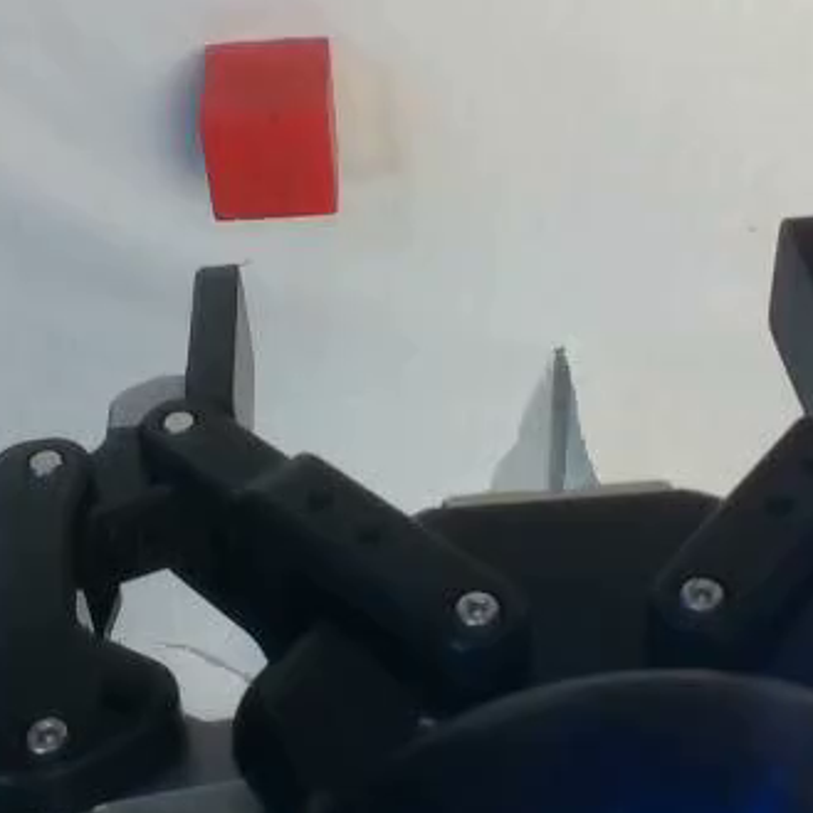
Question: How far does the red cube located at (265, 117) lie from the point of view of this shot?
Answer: roughly 555 mm

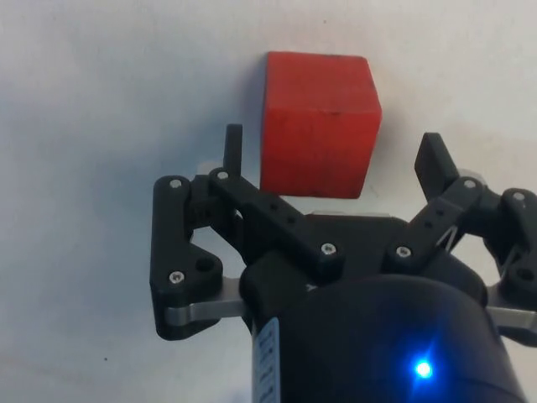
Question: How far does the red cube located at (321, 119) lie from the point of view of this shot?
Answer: roughly 215 mm

